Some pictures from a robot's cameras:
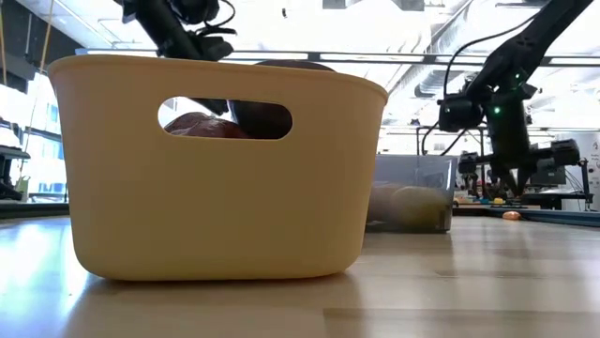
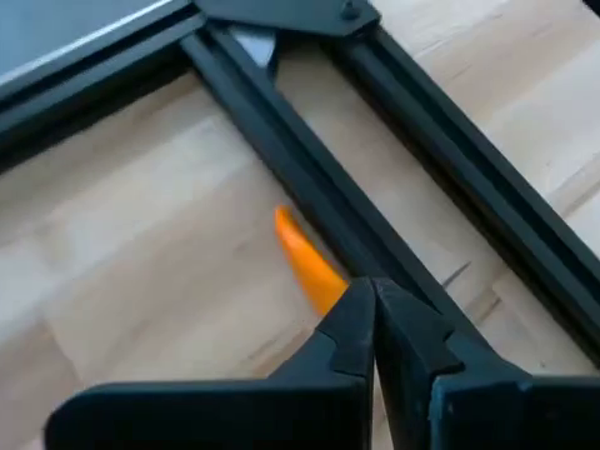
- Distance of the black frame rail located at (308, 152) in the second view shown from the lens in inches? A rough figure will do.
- The black frame rail located at (308, 152) in the second view shown sits about 6 inches away.
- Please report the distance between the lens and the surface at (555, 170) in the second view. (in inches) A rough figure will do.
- It's roughly 6 inches from the lens.
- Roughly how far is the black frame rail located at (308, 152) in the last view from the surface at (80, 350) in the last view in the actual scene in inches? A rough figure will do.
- About 4 inches apart.
